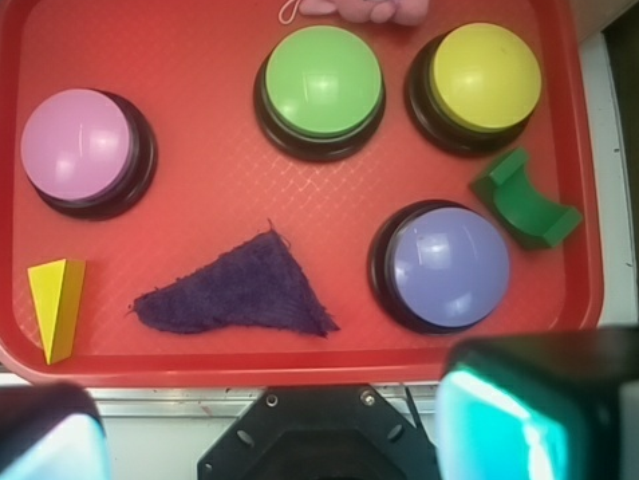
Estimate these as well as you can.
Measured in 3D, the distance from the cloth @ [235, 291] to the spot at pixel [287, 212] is 6 cm.
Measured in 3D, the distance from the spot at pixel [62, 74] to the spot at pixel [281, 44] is 16 cm.
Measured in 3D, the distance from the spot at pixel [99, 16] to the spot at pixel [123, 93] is 6 cm.
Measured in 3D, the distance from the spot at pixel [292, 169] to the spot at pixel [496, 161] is 14 cm.
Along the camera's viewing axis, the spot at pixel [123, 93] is 29 cm out.
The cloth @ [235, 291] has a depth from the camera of 28 cm.
